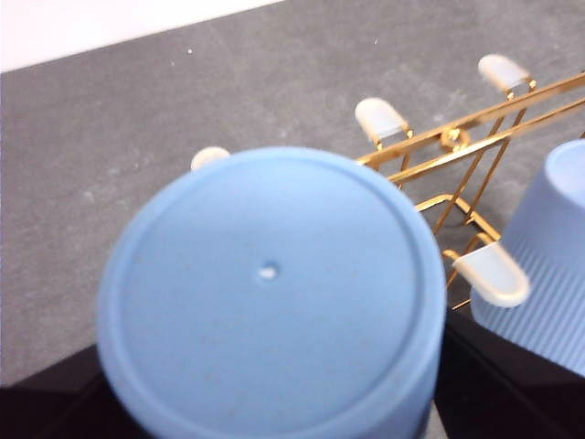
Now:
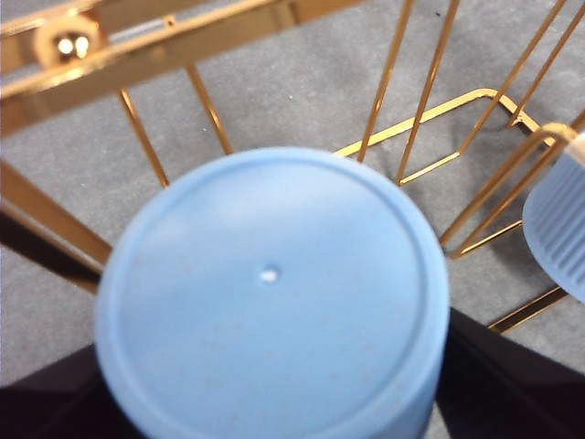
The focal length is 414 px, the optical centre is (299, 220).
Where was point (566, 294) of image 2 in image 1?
hidden
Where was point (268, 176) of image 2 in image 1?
moved
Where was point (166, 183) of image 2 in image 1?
hidden
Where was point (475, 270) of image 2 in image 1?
hidden
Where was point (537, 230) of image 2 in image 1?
[477, 304]
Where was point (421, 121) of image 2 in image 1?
hidden
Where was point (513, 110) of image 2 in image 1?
[466, 210]
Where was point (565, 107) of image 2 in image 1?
[509, 210]
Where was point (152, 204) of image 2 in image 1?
moved
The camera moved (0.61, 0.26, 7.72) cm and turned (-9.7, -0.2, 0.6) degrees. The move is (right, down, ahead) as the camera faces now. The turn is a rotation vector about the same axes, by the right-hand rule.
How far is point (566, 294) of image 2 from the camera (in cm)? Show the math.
Match in image 1: hidden, so can't triangulate
Depth by eye ≈ 21.5 cm
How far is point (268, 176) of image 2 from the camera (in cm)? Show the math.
Match in image 1: it moved, so can't triangulate
Depth by eye ≈ 8.8 cm
